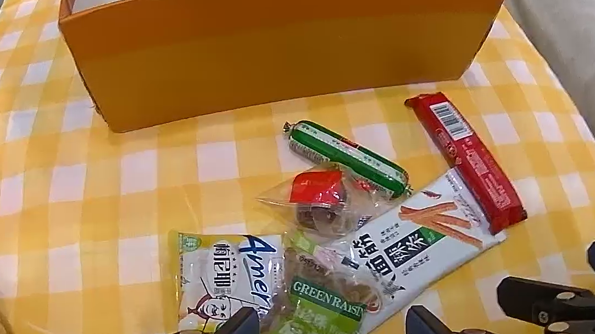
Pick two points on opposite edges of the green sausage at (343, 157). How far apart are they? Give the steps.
Actual span ≈ 9.6 cm
Opposite edges: (283, 127), (410, 190)
Span in the image = √((410 - 283)² + (190 - 127)²) = 142 px
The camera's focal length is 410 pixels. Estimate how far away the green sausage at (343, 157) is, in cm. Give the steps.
Depth = focal length × actual span / span in the image = 410 × 9.6 / 142 = 27.7 cm
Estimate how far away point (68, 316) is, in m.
0.22
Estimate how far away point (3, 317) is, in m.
0.21
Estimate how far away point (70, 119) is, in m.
0.27
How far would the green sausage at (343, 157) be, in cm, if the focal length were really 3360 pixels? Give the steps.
Depth = focal length × actual span / span in the image = 3360 × 9.6 / 142 = 227.2 cm
